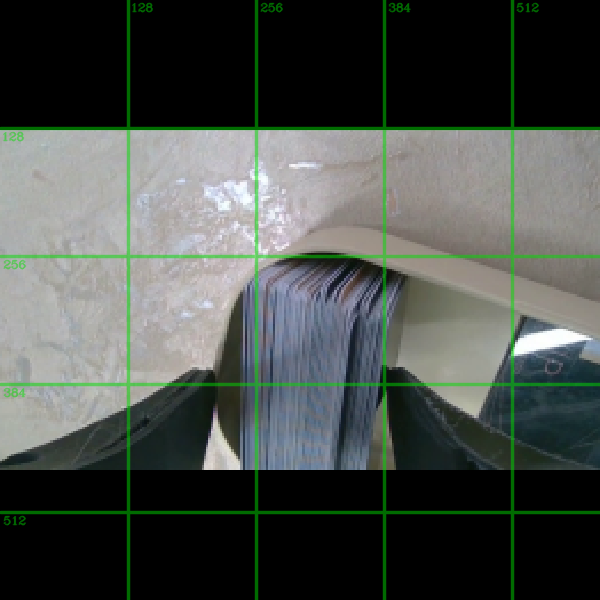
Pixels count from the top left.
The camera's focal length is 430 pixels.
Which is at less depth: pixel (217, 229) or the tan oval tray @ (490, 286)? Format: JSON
{"result": "tan oval tray @ (490, 286)"}
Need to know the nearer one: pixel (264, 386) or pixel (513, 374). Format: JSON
{"result": "pixel (264, 386)"}
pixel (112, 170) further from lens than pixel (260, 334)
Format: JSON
{"result": true}
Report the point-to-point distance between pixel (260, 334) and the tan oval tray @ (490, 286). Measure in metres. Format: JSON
{"result_m": 0.076}
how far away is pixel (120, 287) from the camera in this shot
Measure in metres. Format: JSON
{"result_m": 0.209}
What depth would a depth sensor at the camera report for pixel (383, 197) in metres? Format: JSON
{"result_m": 0.160}
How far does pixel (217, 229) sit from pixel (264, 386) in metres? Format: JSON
{"result_m": 0.083}
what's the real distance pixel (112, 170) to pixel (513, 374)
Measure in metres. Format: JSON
{"result_m": 0.186}
